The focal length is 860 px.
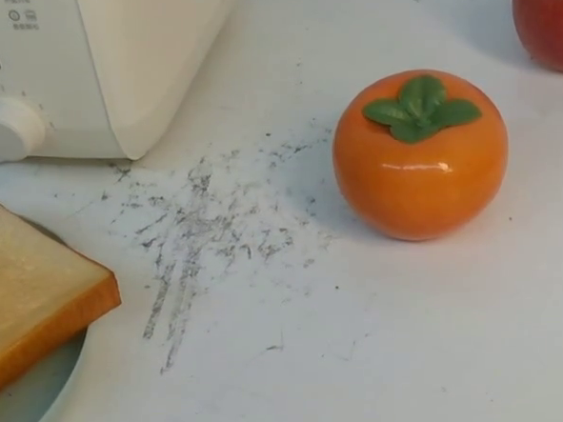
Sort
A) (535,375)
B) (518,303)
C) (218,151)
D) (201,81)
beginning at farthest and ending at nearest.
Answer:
(201,81) → (218,151) → (518,303) → (535,375)

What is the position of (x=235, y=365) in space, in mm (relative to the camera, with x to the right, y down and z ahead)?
(-19, 66, 369)

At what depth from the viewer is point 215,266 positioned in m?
0.42

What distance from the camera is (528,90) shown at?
49.4 cm

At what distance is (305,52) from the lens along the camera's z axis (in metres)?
0.56

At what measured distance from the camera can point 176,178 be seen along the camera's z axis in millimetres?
474

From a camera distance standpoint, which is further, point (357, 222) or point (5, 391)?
point (357, 222)

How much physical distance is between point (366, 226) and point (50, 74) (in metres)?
0.17

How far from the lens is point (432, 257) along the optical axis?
402 mm

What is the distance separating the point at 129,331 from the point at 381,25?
0.944ft

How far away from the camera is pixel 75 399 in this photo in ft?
1.20

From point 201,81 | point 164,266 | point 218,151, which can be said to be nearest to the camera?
point 164,266

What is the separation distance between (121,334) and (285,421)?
0.09m

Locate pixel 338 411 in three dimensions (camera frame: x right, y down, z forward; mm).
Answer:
(23, 80, 344)

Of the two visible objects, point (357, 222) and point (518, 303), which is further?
point (357, 222)

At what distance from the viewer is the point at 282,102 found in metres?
0.52

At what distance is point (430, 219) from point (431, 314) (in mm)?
42

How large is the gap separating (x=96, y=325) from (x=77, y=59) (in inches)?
4.95

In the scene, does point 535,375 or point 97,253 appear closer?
point 535,375

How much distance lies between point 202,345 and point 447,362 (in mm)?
106

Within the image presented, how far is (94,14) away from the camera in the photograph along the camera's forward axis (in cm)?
39.8

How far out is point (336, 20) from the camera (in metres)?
0.58

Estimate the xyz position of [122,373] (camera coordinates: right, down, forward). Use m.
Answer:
(-0.068, 0.070, 0.374)
